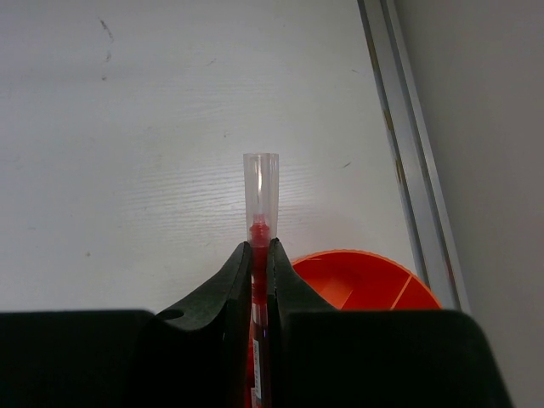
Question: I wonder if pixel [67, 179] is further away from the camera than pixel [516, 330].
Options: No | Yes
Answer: No

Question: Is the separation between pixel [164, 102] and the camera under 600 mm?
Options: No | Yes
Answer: Yes

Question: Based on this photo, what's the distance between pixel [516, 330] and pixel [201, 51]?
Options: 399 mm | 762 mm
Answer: 399 mm

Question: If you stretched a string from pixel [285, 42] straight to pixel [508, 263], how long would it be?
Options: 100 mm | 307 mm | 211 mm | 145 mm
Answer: 307 mm

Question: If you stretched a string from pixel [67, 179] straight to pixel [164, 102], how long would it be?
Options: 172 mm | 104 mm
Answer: 104 mm

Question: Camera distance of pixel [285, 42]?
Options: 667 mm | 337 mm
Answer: 337 mm

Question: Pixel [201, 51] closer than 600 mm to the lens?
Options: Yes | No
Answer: Yes

